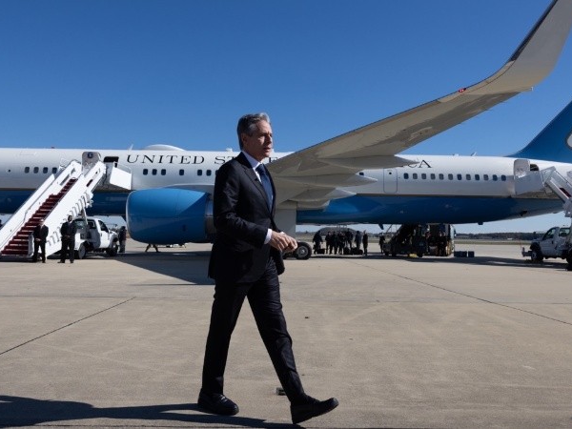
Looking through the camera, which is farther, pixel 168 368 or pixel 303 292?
pixel 303 292

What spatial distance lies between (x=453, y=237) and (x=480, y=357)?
26221 mm

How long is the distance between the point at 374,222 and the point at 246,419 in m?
19.2

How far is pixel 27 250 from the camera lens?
1594 centimetres

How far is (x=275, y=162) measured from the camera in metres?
15.0

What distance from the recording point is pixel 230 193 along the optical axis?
2938 mm

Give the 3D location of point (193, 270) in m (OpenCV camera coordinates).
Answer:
(-2.35, 1.41, 13.60)

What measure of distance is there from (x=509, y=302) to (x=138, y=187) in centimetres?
1499

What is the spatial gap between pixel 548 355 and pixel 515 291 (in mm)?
5489

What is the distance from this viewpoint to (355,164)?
1442 cm

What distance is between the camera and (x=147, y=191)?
16573 mm

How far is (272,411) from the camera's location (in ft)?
10.2

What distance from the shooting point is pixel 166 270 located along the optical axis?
13347mm

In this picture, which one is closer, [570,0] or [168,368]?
[168,368]

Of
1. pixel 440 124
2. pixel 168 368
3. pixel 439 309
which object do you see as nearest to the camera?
pixel 168 368

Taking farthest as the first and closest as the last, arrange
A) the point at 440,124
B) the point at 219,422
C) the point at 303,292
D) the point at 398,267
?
1. the point at 398,267
2. the point at 440,124
3. the point at 303,292
4. the point at 219,422

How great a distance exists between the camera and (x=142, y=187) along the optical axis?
65.6 ft

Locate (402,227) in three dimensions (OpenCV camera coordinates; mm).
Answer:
(5635, 623, 26151)

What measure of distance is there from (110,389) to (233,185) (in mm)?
1564

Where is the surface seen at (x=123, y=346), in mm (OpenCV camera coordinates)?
(-1381, 1122, 4569)

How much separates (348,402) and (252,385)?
698 millimetres

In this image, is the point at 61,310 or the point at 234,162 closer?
the point at 234,162

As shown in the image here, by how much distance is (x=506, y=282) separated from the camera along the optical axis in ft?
38.0
